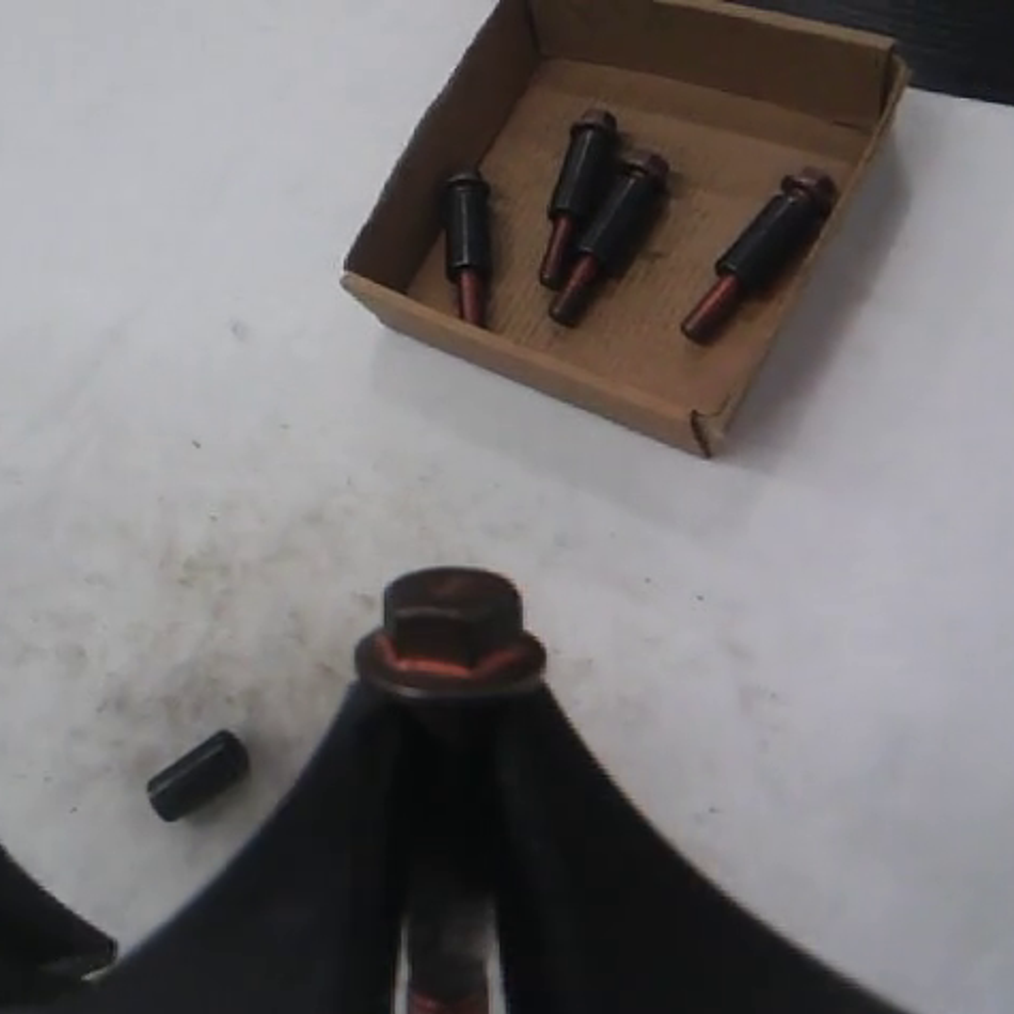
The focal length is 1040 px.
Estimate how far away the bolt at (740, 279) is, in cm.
36.4
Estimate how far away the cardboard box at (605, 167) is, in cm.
41.3
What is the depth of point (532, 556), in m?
0.381
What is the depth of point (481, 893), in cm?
11.1
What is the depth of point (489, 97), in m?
0.441
